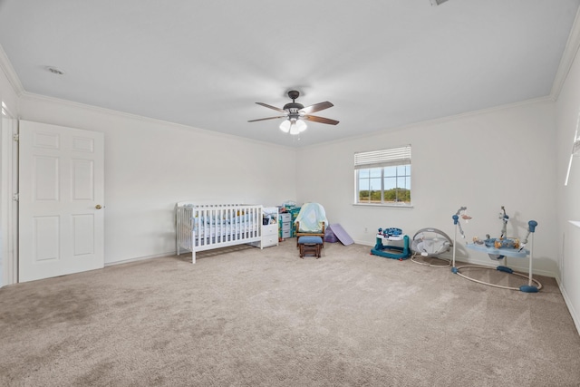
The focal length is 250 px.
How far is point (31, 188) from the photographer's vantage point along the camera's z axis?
9.93 ft

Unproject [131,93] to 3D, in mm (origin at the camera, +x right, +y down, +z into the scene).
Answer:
(-1993, -1256, 3088)

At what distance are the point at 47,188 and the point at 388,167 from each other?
17.6 feet

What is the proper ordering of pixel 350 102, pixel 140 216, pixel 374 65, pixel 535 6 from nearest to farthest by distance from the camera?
pixel 535 6 → pixel 374 65 → pixel 350 102 → pixel 140 216

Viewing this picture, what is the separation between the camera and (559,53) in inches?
86.0

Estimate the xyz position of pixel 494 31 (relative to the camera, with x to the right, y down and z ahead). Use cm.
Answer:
(157, -125, 188)

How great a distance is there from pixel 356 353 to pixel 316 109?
2.33 m

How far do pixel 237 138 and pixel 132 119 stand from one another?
6.48ft

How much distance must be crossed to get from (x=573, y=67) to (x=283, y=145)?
15.9 ft

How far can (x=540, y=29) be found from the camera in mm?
1860

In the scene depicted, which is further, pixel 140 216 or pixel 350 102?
pixel 140 216

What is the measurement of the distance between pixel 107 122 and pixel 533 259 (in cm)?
640

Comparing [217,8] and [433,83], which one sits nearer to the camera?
[217,8]

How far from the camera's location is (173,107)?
11.7 feet

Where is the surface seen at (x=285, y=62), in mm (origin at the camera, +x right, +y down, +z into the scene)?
(-39, -1247, 2326)

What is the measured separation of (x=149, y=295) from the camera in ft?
8.58

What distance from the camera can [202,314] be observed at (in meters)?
2.21

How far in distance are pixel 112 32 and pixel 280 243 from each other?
4311 mm

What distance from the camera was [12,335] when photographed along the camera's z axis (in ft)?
6.18

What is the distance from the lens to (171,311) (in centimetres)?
227

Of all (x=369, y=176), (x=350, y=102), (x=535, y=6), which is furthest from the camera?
(x=369, y=176)

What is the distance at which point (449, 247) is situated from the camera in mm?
3828

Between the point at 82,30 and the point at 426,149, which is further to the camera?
the point at 426,149
